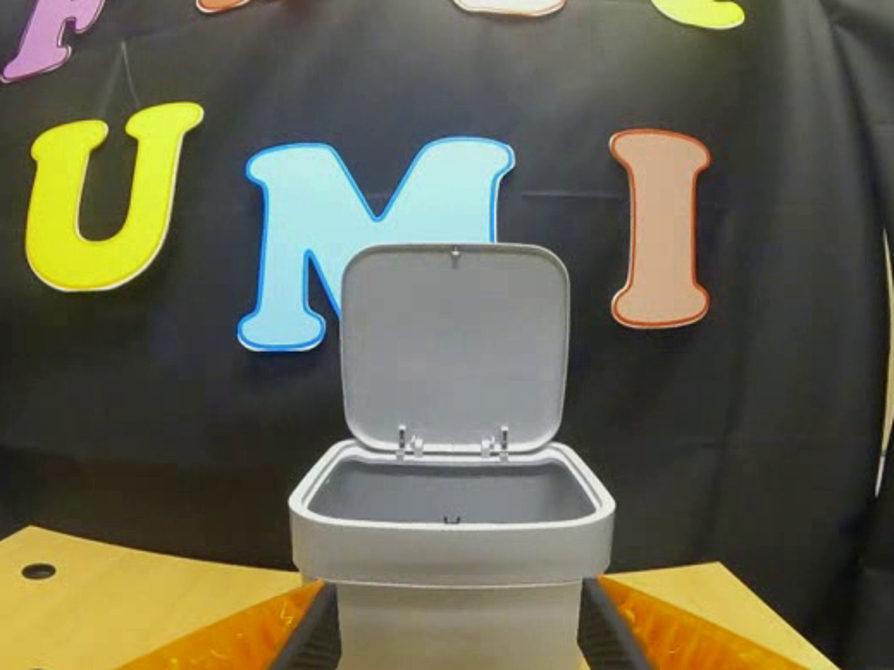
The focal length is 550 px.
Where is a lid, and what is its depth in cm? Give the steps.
Position in the image: (448, 307)
Endpoints: (341, 347), (565, 347)
Size in the image = 565 - 341 = 224 px
True size ≈ 19.0 cm
Distance from the camera = focal length * true size / size in the image = 550 * 19.0 / 224 = 46.7 cm
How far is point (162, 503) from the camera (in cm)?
68.4
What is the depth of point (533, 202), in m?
0.65
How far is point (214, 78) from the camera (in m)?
0.63
